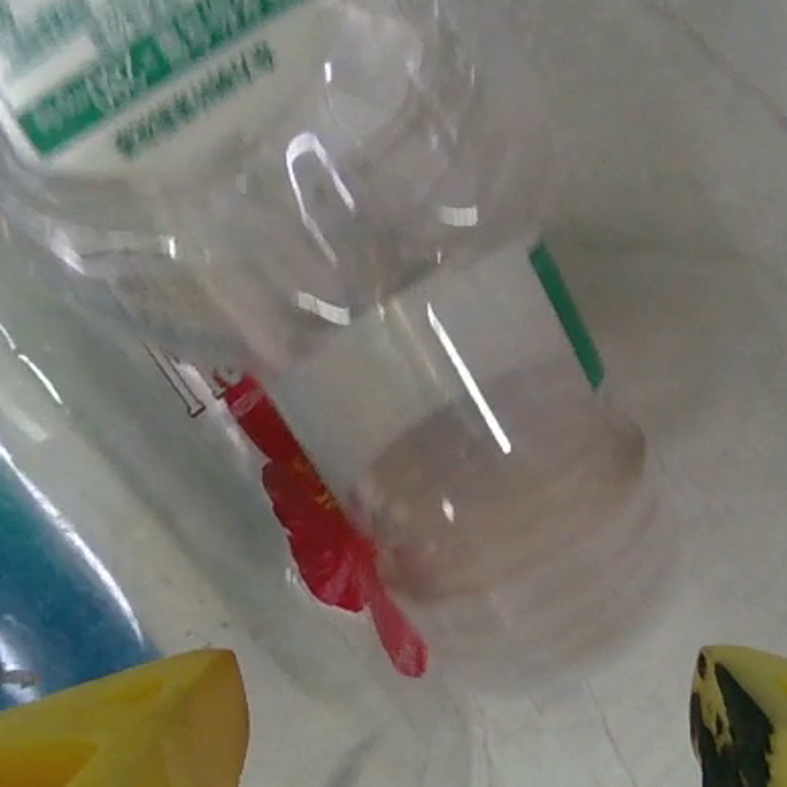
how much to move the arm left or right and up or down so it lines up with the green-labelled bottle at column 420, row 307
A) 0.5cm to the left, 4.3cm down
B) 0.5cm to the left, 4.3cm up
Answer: B
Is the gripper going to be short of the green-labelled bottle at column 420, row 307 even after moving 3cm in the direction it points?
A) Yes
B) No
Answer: B
